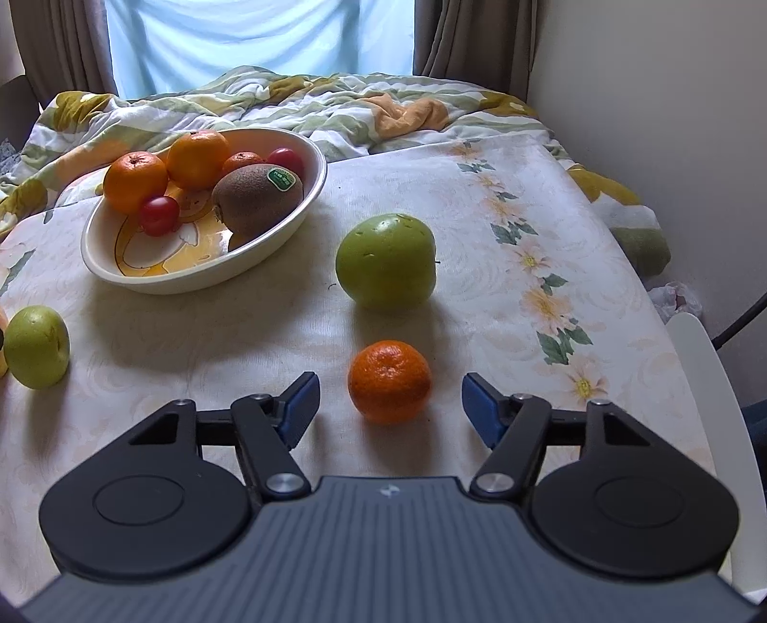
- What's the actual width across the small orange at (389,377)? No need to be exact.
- Approx. 35 millimeters
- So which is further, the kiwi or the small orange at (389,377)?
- The kiwi
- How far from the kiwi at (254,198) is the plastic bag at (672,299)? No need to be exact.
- Approx. 743 millimeters
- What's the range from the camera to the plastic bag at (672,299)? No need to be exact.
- Approx. 550 millimeters
